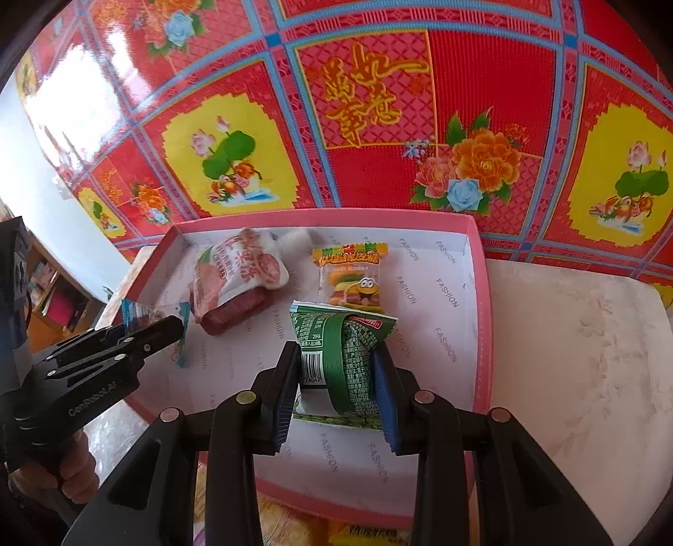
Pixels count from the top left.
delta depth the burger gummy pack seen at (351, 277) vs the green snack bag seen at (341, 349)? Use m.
The burger gummy pack seen at (351, 277) sits 0.046 metres further back.
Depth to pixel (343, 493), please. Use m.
Roughly 0.099 metres.
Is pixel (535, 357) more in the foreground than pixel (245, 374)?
yes
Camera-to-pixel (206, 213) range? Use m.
Looks like 0.214 metres.
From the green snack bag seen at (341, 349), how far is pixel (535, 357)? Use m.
My estimate is 0.117 metres.
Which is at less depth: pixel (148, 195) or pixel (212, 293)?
I'd say pixel (212, 293).
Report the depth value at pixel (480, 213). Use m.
About 0.144 metres from the camera.
